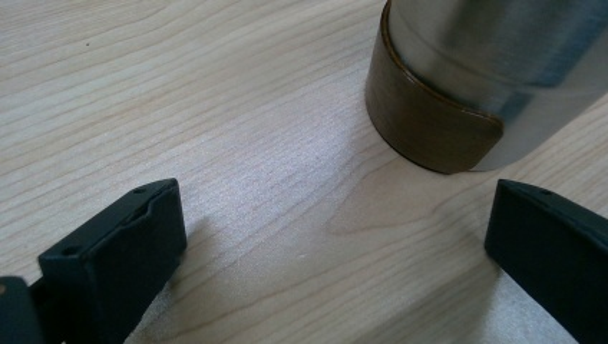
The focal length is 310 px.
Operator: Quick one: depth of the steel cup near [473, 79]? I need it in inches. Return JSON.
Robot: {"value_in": 2.9}
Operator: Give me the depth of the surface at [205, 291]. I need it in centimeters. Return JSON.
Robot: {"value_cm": 9.2}
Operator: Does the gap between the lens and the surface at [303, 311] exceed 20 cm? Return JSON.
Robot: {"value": false}
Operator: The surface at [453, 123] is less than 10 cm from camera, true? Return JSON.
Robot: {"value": true}
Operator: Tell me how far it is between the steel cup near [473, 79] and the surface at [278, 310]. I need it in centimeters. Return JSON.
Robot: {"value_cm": 8.0}
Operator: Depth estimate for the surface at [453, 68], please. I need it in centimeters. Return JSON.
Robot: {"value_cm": 7.5}
